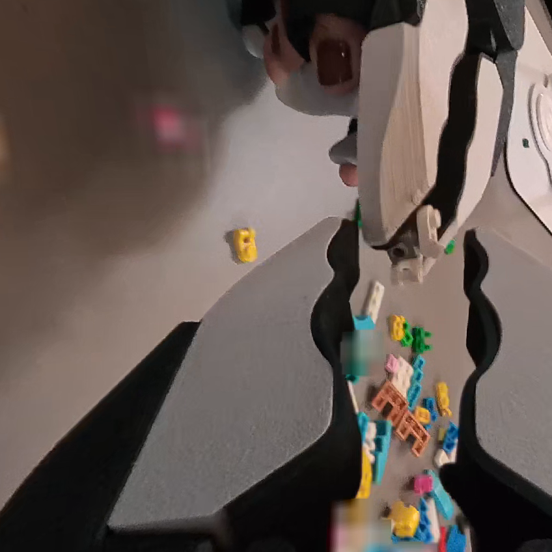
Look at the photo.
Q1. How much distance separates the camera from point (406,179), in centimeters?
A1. 13.0 centimeters.

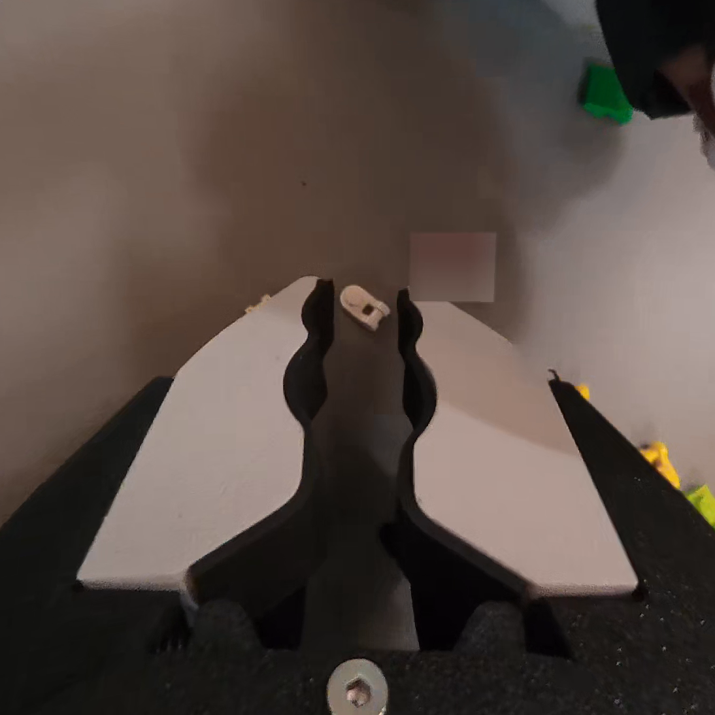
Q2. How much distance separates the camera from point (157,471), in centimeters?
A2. 7.7 centimeters.

